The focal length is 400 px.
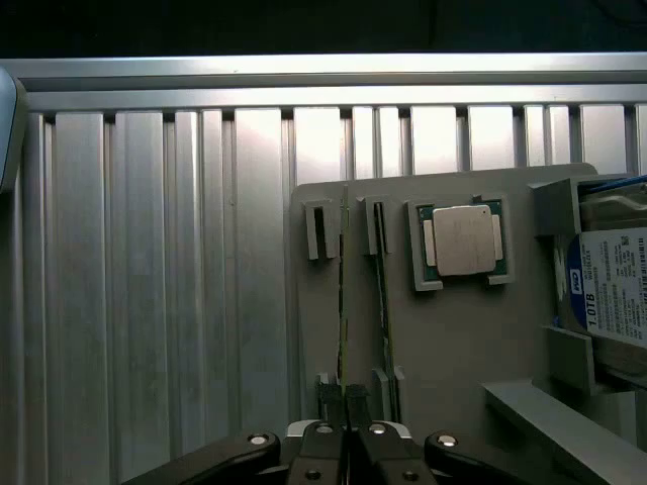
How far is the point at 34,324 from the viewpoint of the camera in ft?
0.81

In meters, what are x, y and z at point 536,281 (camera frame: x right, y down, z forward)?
(0.135, 0.022, 0.250)

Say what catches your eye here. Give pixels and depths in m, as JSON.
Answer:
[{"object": "grey holder", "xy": [446, 343], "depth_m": 0.247}, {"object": "look-alike green stick", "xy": [383, 293], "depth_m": 0.246}, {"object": "processor chip", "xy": [463, 240], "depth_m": 0.236}, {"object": "ram", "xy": [345, 303], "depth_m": 0.241}, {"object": "blue-labelled hard drive", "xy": [612, 288], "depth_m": 0.212}]

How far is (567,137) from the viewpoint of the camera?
0.858 feet

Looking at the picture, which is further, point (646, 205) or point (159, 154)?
point (159, 154)

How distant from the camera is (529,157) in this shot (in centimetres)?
25.9

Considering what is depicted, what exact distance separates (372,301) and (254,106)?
14.5cm

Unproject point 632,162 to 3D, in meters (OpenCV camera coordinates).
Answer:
(0.207, -0.057, 0.263)

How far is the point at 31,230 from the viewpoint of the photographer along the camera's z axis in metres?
0.25

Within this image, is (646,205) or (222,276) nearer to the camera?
(646,205)

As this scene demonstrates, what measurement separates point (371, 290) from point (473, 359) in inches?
3.04

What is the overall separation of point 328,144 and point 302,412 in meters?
0.17

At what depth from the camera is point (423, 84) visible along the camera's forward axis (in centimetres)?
26.2

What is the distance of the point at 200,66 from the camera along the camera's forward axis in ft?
0.83

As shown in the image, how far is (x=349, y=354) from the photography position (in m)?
0.25

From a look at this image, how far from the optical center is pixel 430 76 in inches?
10.18

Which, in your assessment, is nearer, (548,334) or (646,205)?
(646,205)

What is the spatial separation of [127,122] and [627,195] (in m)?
0.29
